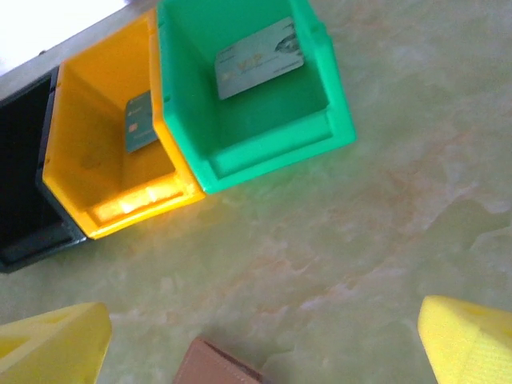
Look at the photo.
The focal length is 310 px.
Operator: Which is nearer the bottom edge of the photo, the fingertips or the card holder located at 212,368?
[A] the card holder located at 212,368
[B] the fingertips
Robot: A
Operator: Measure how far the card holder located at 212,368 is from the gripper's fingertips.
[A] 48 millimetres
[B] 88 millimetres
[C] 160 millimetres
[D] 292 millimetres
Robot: C
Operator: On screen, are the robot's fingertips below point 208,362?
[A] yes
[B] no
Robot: B
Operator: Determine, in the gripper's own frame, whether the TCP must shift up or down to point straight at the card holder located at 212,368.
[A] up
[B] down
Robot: B
